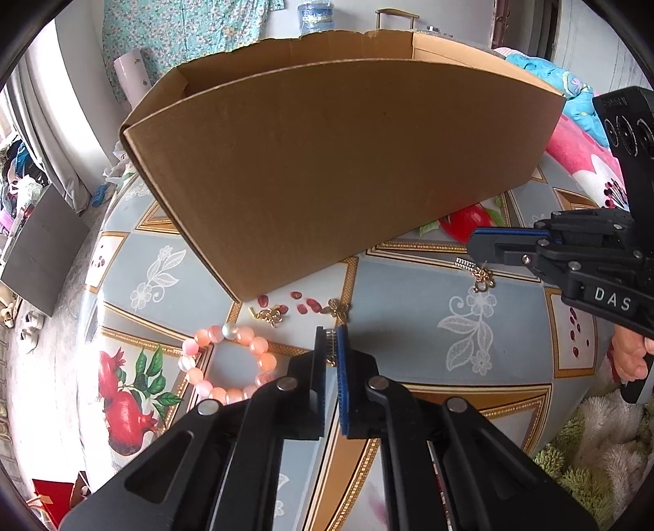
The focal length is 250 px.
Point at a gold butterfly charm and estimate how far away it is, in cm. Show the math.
Position in the image: (271, 316)
Opposite edges: (254, 317), (282, 316)
Span in pixels = sqrt((282 - 254)**2 + (317 - 316)**2) = 28 px
Actual span ~ 1.6 cm
Distance = focal length * actual span / span in pixels = 250 * 1.6 / 28 = 14.3 cm
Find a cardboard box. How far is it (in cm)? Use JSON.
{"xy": [287, 157], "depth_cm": 7.6}
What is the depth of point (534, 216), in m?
0.165
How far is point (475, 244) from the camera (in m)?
0.130
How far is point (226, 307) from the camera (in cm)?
13.9
